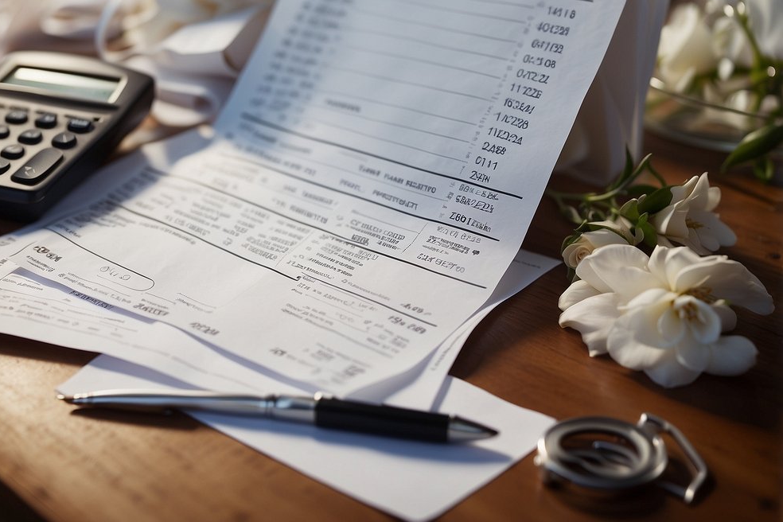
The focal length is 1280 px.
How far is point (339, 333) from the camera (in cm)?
42.3
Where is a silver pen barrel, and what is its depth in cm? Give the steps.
Location: (174, 400)
Edges: (58, 396), (272, 404)
Apparent size = √((272 − 58)² + (404 − 396)²) = 214 px
True size ≈ 6.5 cm
Depth = focal length × true size / apparent size = 1280 × 6.5 / 214 = 38.9 cm
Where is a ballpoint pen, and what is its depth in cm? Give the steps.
Location: (297, 412)
Edges: (57, 396), (493, 431)
Apparent size = √((493 − 57)² + (431 − 396)²) = 437 px
True size ≈ 13.1 cm
Depth = focal length × true size / apparent size = 1280 × 13.1 / 437 = 38.4 cm
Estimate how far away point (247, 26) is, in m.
0.603
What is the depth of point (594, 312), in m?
0.417
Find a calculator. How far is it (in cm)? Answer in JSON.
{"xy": [20, 134], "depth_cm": 52.3}
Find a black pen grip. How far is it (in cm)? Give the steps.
Location: (381, 420)
Edges: (315, 411), (447, 430)
Apparent size = √((447 − 315)² + (430 − 411)²) = 133 px
True size ≈ 4.0 cm
Depth = focal length × true size / apparent size = 1280 × 4.0 / 133 = 38.5 cm
